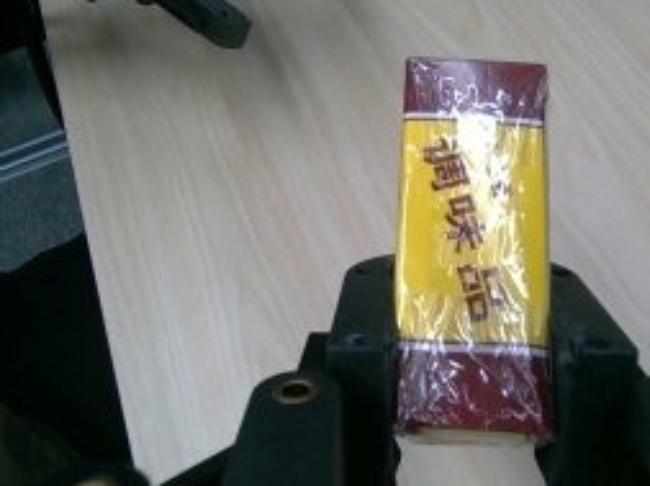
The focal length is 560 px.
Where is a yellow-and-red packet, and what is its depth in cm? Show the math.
Location: (471, 279)
Edge pixels: (475, 63), (475, 441)
Span in the image = 441 - 63 = 378 px
Actual span ≈ 6.2 cm
Depth = focal length * actual span / span in the image = 560 * 6.2 / 378 = 9.2 cm
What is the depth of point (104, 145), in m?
0.33
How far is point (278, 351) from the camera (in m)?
0.26
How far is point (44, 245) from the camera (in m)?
1.09
